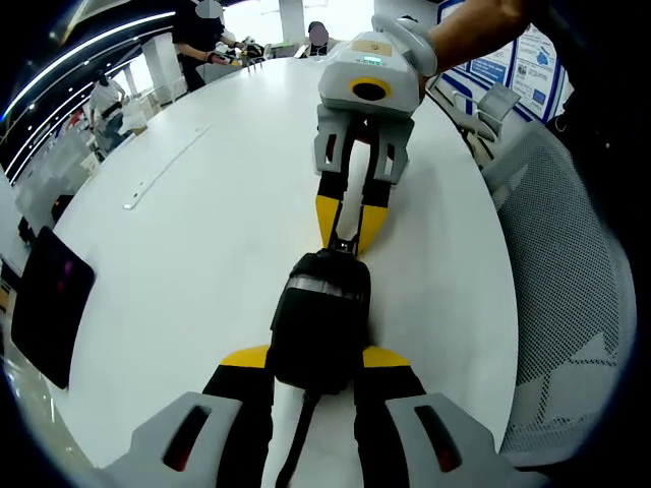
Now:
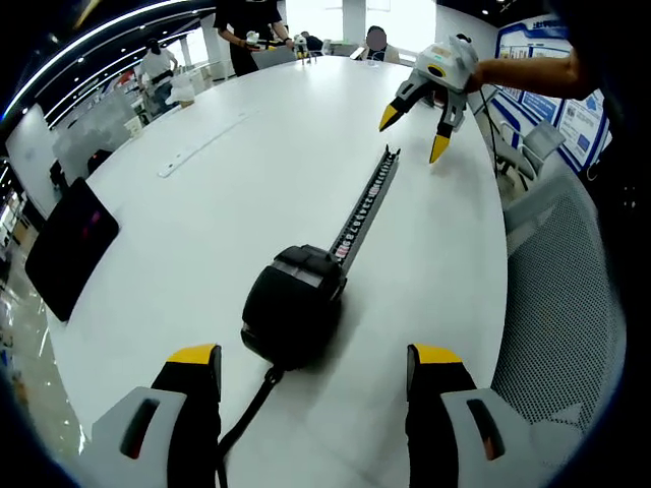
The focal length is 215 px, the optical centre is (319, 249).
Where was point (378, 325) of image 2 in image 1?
[398, 318]
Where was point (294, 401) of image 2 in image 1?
[335, 416]
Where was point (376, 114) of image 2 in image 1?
hidden
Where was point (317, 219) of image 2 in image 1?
[306, 222]
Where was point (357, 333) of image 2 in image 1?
[379, 331]
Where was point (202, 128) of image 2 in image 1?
[161, 151]
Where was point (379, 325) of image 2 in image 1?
[399, 317]
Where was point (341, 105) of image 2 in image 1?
[298, 104]
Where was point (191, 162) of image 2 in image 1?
[156, 188]
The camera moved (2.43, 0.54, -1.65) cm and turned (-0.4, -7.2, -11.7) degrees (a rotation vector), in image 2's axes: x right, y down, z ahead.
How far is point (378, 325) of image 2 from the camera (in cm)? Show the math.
In image 1: (398, 318)
Lens distortion: too large to triangulate
Depth ~ 18.9 cm
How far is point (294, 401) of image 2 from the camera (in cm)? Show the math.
In image 1: (335, 416)
Lens distortion: too large to triangulate
Depth ~ 15.3 cm
